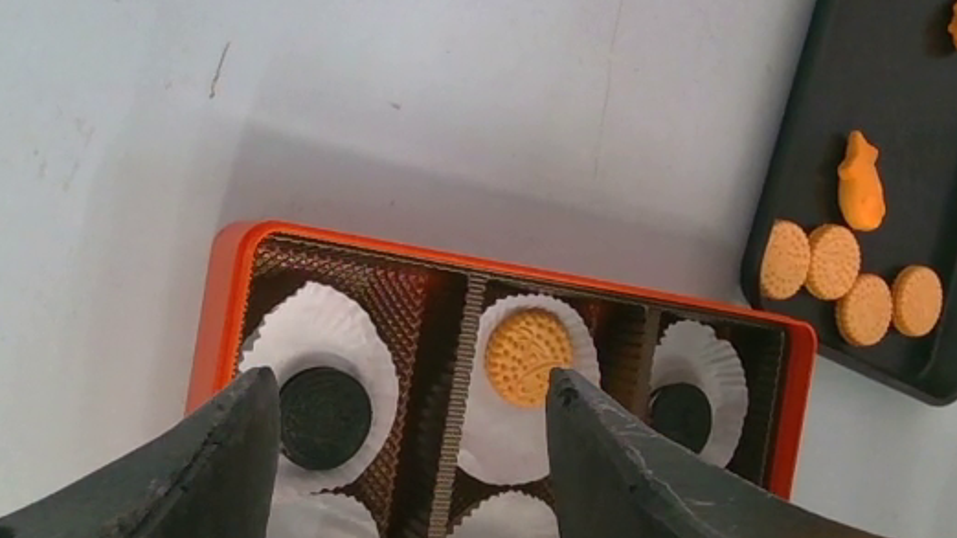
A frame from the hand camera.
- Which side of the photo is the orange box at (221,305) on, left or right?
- left
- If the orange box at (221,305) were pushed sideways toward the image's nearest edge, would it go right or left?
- left
